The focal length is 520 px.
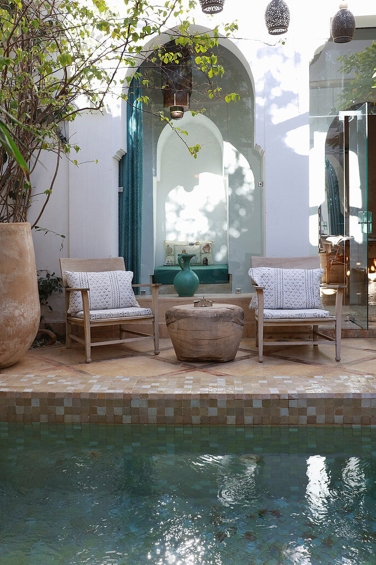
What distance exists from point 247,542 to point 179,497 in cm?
46

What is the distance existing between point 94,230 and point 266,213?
190 cm

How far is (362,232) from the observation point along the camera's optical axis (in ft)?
18.7

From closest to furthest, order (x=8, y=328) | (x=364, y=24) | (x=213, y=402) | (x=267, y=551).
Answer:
1. (x=267, y=551)
2. (x=213, y=402)
3. (x=8, y=328)
4. (x=364, y=24)

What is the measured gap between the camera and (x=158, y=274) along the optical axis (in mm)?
7344

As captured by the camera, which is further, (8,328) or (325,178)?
(325,178)

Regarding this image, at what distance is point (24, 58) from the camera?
15.1ft

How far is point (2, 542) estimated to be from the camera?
6.41 feet

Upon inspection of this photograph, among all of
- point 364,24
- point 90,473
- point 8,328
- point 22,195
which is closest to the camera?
point 90,473

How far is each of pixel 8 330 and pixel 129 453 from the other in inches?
68.3

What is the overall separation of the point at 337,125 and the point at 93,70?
9.97ft

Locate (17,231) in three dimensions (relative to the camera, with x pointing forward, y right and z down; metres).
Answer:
(4.13, -1.35, -0.41)

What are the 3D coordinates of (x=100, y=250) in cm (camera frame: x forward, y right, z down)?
(569, -95, -35)

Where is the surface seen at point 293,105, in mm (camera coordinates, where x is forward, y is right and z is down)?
(5691, 1160, -1944)

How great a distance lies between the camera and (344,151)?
19.4 ft

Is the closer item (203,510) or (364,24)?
(203,510)

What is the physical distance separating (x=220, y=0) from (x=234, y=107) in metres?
2.85

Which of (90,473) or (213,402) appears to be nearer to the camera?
(90,473)

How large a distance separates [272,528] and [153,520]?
0.48 meters

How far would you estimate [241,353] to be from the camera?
4744 mm

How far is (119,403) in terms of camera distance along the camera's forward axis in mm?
3176

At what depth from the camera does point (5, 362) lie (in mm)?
4124

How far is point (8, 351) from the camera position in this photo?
409 cm
